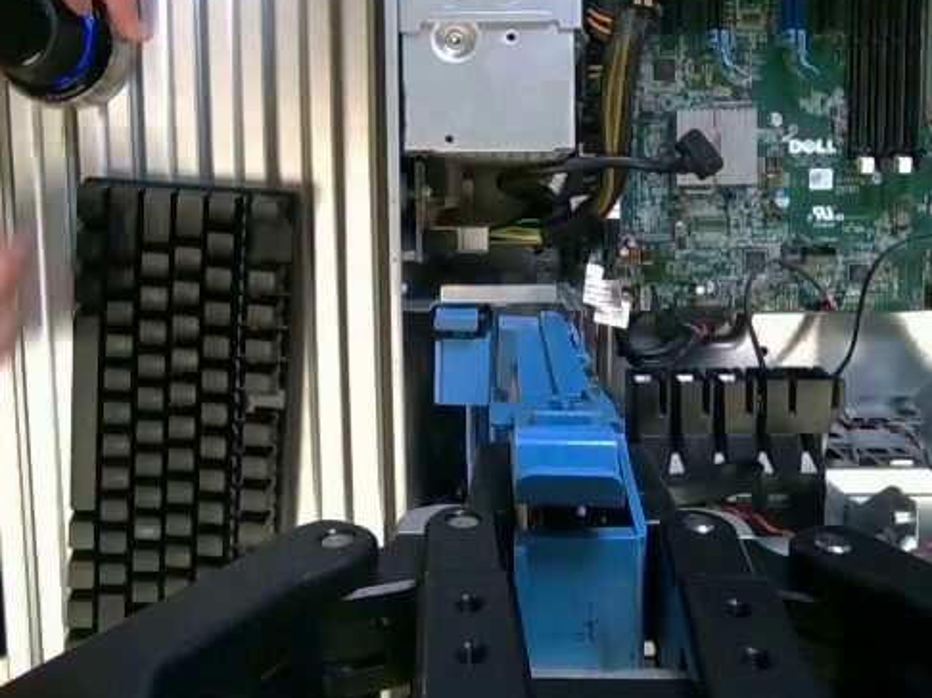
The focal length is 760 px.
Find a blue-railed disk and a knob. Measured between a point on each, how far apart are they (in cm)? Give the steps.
Blue-railed disk: at (576, 545), depth ~ 11.2 cm
Knob: at (23, 37), depth ~ 39.1 cm
Offset in the image plane ~ 30.7 cm
Depth offset = 39.1 - 11.2 = 27.9 cm
Distance = sqrt(offset in the image plane**2 + depth offset**2) = sqrt(30.7**2 + 27.9**2) = 41.5 cm
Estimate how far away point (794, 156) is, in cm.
42.3
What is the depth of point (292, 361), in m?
0.444
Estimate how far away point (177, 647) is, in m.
0.079
